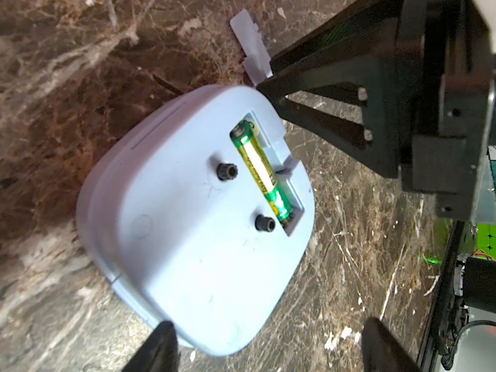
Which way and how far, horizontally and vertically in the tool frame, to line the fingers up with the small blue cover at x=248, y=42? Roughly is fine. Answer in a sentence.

Move the gripper 11 mm left and 56 mm up.

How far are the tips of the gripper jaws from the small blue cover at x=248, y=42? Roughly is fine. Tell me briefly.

146 mm in a straight line.

